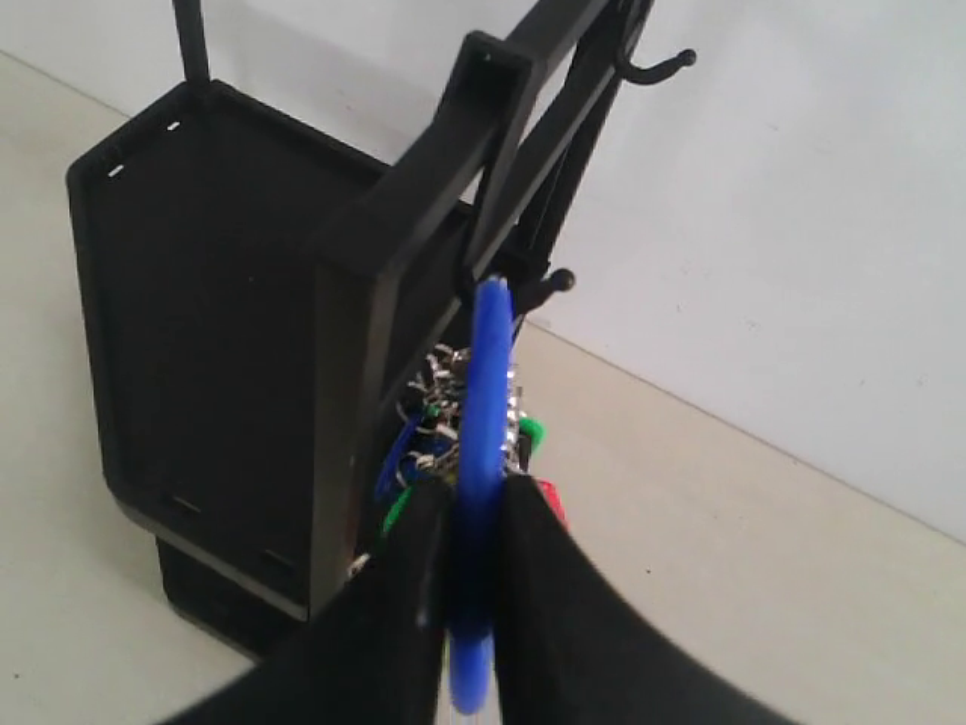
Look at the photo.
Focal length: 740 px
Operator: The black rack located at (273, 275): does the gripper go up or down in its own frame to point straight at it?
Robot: Down.
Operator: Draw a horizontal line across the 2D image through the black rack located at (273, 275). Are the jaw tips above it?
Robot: No.
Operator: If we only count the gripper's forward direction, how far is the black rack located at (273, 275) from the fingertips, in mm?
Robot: 260 millimetres.
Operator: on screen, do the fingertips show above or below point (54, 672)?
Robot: Above.
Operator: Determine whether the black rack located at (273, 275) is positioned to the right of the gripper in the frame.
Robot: No.
